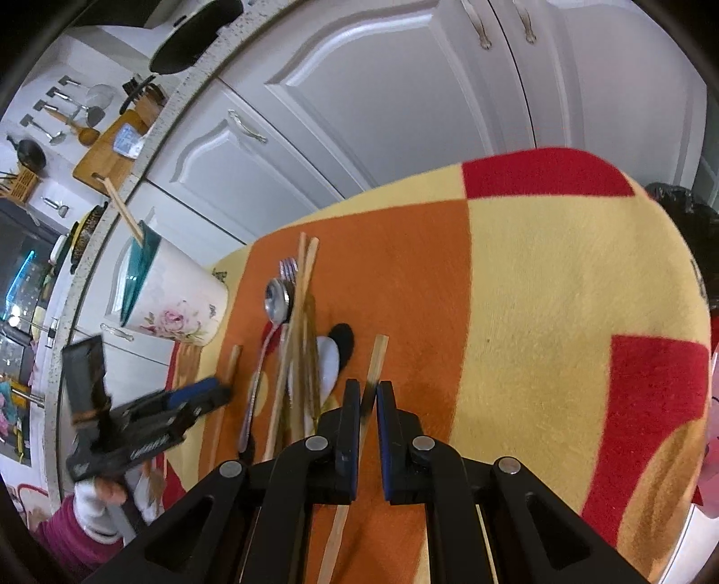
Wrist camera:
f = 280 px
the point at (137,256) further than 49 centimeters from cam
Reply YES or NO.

NO

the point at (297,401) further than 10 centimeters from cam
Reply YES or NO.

YES

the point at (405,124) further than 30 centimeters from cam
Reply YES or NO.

YES

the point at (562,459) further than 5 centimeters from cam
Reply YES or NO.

YES

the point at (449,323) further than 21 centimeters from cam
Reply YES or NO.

NO

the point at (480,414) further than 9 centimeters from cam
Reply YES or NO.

YES

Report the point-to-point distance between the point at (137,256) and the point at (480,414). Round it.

about 32 centimeters

